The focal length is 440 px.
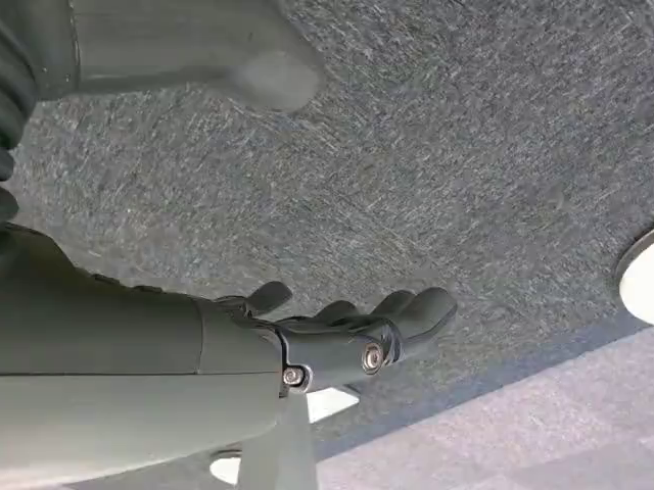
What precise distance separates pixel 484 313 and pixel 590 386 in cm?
39.1

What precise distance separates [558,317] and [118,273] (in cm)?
99.5

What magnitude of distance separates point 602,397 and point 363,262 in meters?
0.753

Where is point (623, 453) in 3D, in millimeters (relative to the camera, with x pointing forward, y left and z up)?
(1279, -879, -619)

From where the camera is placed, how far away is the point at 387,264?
91.5cm

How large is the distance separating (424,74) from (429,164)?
156 mm

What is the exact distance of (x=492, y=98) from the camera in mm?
671

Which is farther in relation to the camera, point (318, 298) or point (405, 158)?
point (318, 298)

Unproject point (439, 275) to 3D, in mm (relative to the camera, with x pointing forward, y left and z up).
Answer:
(918, -235, -63)

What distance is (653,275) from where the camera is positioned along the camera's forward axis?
814mm

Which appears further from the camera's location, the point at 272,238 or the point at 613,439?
the point at 613,439

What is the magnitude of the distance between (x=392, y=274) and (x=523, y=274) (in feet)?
0.864

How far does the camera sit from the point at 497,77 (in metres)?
0.650

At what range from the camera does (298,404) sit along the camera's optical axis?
1.163 m

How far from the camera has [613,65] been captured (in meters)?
0.623

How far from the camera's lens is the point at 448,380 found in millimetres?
1147

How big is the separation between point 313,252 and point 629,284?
0.620m

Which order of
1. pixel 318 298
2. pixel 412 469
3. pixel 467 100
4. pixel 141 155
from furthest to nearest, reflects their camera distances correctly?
1. pixel 412 469
2. pixel 318 298
3. pixel 141 155
4. pixel 467 100

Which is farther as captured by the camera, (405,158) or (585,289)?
(585,289)

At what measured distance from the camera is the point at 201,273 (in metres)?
0.991

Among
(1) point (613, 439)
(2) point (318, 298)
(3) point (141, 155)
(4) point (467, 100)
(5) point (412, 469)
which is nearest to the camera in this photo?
(4) point (467, 100)

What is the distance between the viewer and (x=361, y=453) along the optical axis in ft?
4.684

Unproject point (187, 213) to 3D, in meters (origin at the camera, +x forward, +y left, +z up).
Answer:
(0.889, 0.279, 0.062)
